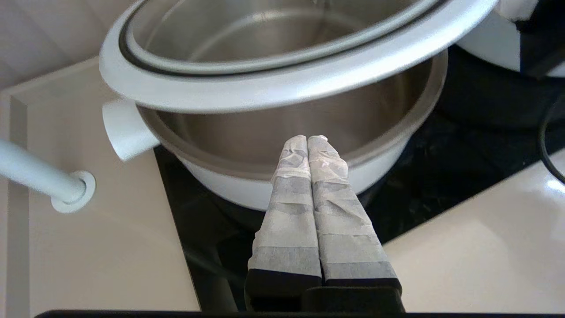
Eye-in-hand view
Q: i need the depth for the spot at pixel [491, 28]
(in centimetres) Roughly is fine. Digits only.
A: 35
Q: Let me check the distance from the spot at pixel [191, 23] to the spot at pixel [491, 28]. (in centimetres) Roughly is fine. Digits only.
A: 37
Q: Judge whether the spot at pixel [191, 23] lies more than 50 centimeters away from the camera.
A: No.
